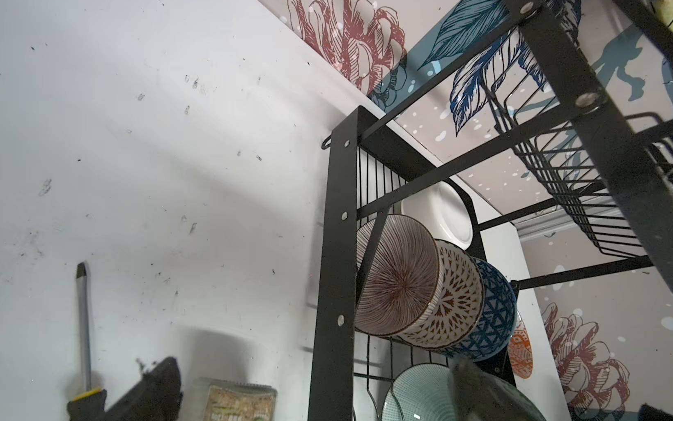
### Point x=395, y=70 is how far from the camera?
54.6 centimeters

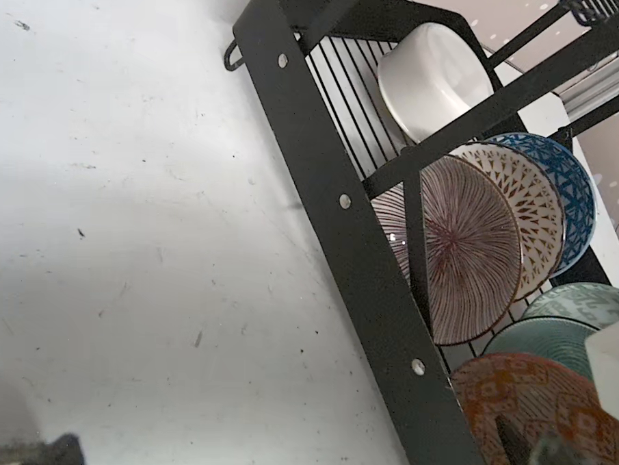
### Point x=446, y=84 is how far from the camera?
37.0 centimeters

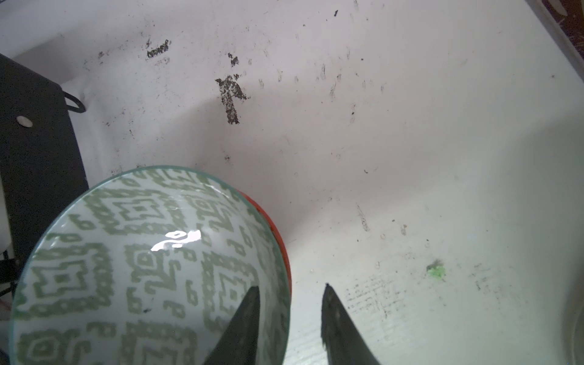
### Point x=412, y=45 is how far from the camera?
19.1 centimeters

